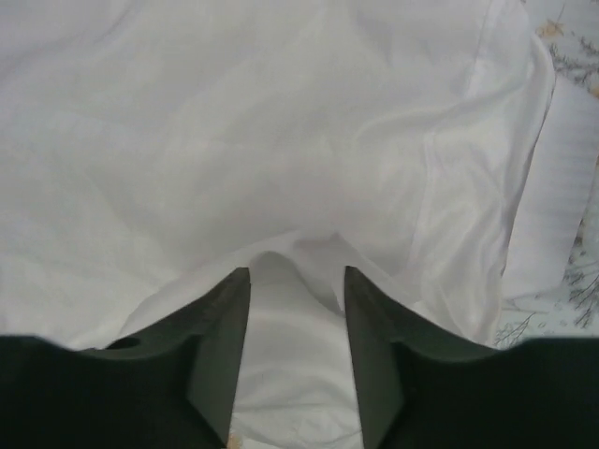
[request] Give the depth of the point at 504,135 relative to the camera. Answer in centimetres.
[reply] Estimated at 30cm.
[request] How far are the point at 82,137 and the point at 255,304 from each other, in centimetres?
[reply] Roughly 21cm.
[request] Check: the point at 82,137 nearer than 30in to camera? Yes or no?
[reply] Yes
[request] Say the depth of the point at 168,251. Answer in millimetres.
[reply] Its depth is about 328mm.
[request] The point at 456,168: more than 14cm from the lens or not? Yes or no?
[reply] Yes
